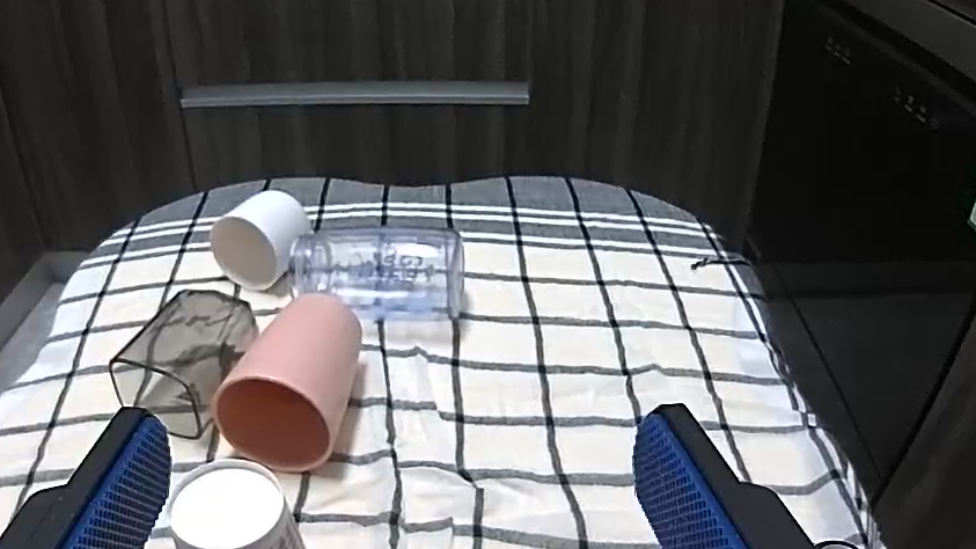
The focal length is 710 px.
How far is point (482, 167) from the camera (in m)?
1.193
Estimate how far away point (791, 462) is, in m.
0.380
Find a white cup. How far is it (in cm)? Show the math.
Location: (258, 239)
Endpoints: (224, 273), (297, 200)
Size in pixels = sqrt((297 - 224)**2 + (273 - 200)**2) = 103 px
Real size ~ 8.5 cm
Distance = focal length * real size / size in pixels = 710 * 8.5 / 103 = 58.6 cm
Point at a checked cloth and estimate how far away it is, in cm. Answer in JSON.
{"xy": [565, 474], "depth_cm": 39.5}
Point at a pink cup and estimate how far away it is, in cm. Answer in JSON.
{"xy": [290, 381], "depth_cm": 37.8}
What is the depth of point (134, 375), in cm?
44.3
